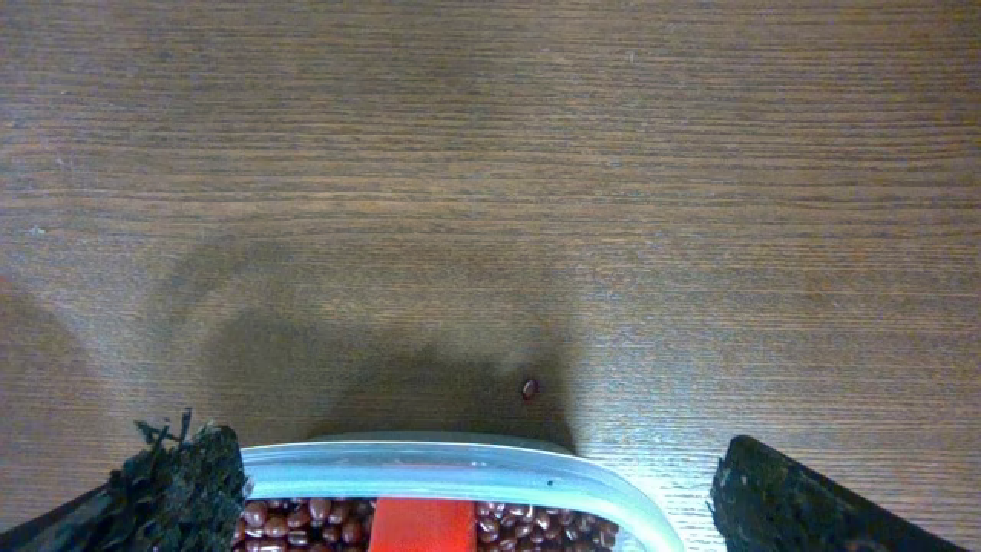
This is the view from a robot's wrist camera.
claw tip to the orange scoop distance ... 69 millimeters
